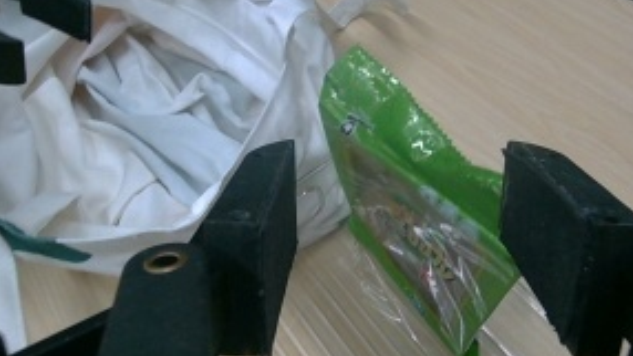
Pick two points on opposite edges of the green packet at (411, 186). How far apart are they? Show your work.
Real span ≈ 11.3 cm
Endpoints: (325, 82), (503, 297)
Span in pixels = √((503 - 325)² + (297 - 82)²) = 279 px
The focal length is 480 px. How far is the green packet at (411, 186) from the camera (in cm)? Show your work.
Depth = focal length × real span / span in pixels = 480 × 11.3 / 279 = 19.4 cm
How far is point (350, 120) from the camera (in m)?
0.20
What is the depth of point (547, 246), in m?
0.08
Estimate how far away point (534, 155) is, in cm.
9.2
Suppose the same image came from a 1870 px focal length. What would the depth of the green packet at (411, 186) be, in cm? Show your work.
Depth = focal length × real span / span in pixels = 1870 × 11.3 / 279 = 75.7 cm
